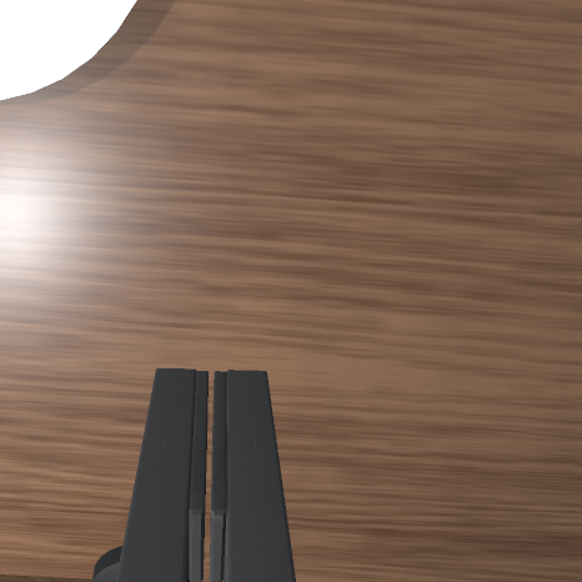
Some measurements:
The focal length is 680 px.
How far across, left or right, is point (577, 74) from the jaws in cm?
right by 20.9

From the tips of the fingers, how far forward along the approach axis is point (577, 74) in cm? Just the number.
30.8

